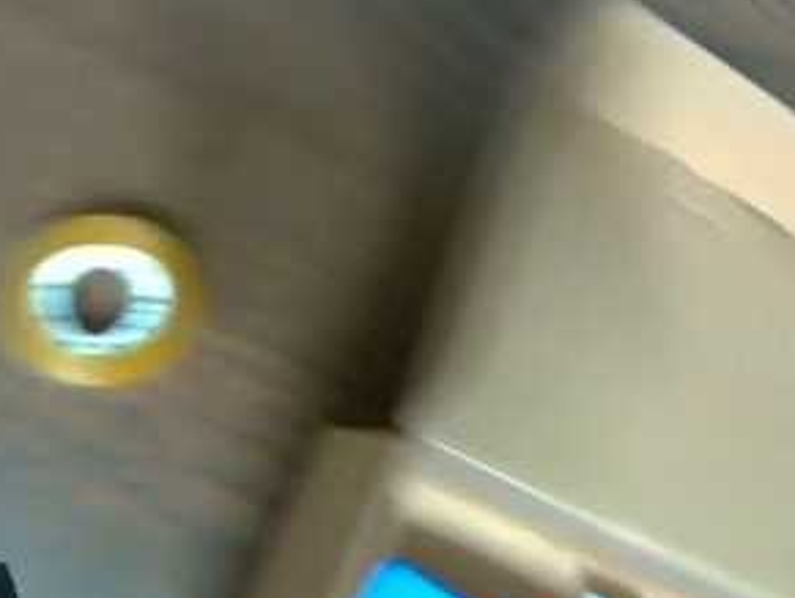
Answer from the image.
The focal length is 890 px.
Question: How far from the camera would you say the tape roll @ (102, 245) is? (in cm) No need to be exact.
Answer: About 28 cm.

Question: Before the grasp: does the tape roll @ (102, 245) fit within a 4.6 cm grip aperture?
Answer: No.

